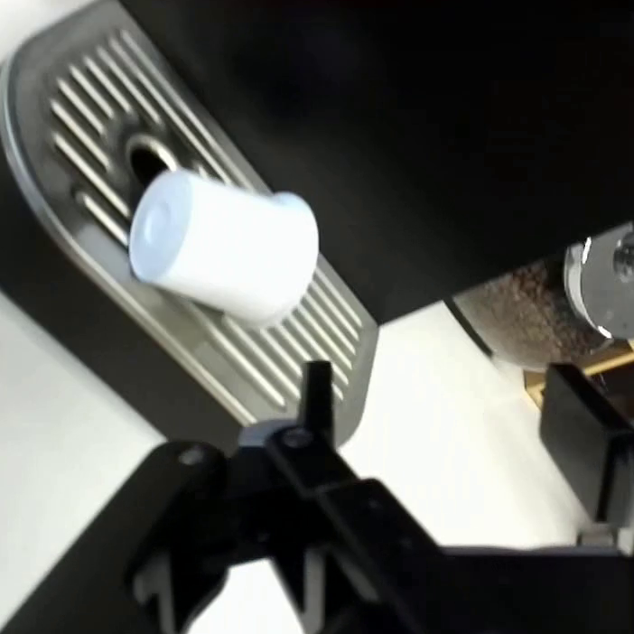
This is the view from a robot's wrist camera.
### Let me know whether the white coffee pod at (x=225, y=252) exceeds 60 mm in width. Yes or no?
no

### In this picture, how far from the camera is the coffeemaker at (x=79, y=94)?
roughly 226 mm

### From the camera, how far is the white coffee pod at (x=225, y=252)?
roughly 215 mm

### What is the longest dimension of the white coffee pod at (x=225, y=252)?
roughly 64 mm

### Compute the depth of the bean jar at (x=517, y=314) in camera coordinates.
roughly 556 mm

